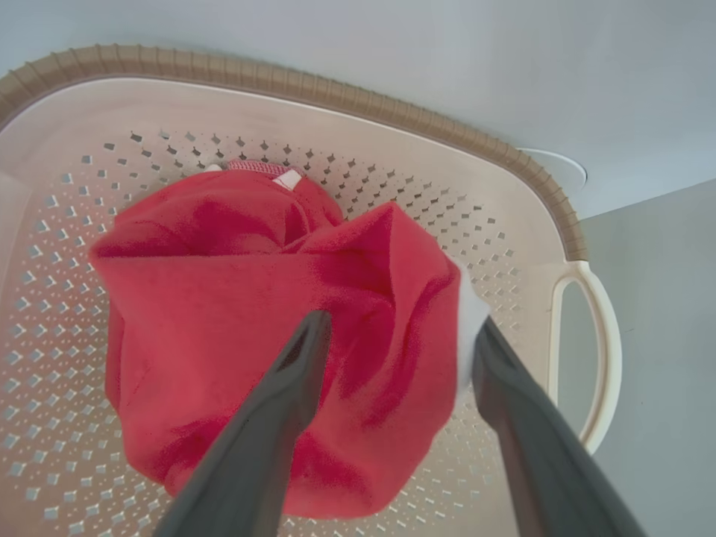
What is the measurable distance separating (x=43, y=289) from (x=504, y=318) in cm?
26.2

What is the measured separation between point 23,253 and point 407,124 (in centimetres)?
19.9

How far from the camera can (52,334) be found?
7.99 inches

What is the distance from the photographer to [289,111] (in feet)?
0.65

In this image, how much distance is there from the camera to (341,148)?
0.21 metres

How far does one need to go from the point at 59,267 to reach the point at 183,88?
4.54 inches

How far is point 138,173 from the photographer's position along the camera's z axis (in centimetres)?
21.7

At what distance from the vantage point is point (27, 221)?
0.18 meters

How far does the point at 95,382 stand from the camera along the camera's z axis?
219mm

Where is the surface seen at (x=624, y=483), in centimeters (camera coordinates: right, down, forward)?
(32.0, 26.0, 38.4)

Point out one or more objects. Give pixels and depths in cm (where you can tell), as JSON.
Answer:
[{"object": "basket", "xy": [291, 81], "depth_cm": 18.4}, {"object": "clothes", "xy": [232, 299]}]

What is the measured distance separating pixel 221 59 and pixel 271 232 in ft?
0.27

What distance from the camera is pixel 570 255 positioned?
7.91 inches

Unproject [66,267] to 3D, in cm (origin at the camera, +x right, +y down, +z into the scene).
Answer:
(-15.7, 0.0, 20.7)

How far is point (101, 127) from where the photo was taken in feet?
0.64
